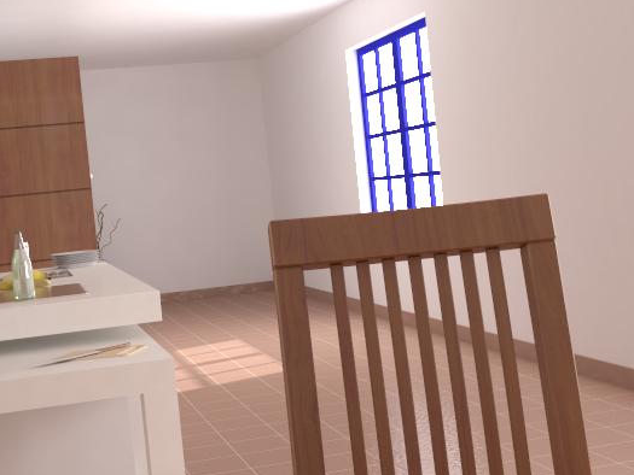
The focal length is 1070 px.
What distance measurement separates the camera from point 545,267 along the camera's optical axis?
1256mm

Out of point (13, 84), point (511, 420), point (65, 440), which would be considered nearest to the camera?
point (511, 420)

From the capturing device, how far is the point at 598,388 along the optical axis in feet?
16.9

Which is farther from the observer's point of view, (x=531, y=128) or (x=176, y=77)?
(x=176, y=77)

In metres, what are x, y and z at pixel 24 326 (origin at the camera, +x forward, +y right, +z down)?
(3.38, -0.93, 0.28)

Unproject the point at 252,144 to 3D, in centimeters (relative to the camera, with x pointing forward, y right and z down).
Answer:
(1147, -69, -101)

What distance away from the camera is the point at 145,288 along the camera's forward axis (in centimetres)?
362

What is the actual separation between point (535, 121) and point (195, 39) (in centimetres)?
462

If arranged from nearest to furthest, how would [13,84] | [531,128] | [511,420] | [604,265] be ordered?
[511,420], [604,265], [531,128], [13,84]

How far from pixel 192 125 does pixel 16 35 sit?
10.3ft

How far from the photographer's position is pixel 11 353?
11.3 feet

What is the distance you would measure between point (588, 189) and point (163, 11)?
3941 millimetres

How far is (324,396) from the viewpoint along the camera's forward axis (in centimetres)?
556

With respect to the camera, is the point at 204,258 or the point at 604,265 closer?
the point at 604,265

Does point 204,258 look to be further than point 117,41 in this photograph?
Yes

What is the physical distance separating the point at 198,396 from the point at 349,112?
3499mm

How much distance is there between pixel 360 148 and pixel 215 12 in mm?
1587

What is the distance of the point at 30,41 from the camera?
28.6ft

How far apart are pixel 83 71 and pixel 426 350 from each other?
10207mm

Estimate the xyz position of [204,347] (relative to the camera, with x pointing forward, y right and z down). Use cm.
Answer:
(768, -81, 79)

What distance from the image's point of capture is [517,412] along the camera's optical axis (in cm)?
124

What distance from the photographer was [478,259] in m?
6.58

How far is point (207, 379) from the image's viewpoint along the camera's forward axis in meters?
6.37
